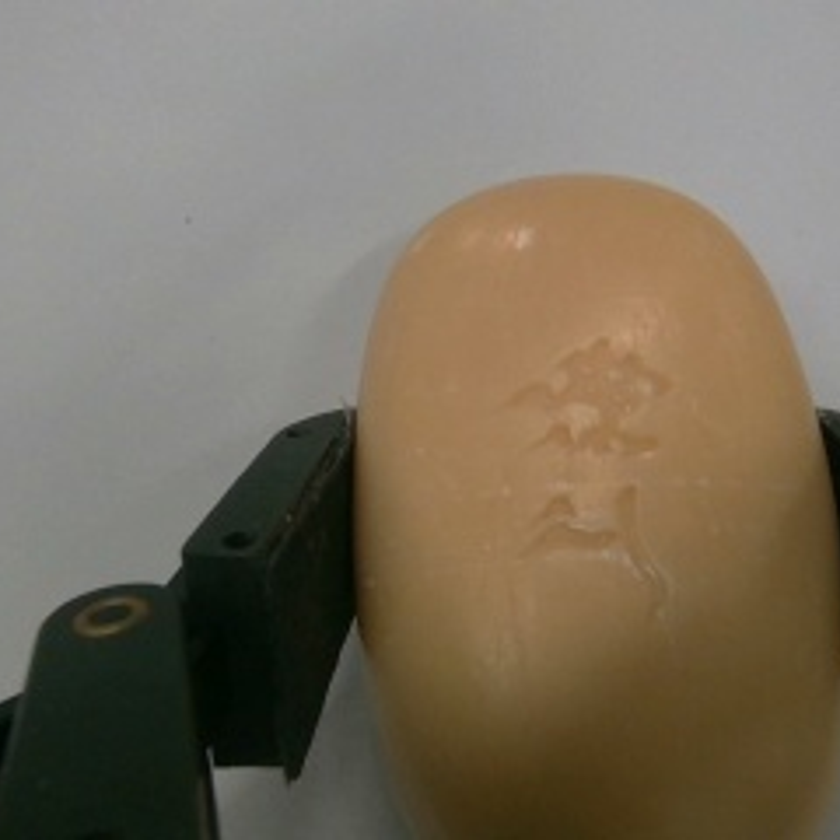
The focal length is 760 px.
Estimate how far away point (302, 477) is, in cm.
7.9
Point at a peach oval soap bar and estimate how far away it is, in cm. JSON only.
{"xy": [603, 635], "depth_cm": 7.2}
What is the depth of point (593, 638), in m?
0.072
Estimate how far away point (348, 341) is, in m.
0.122
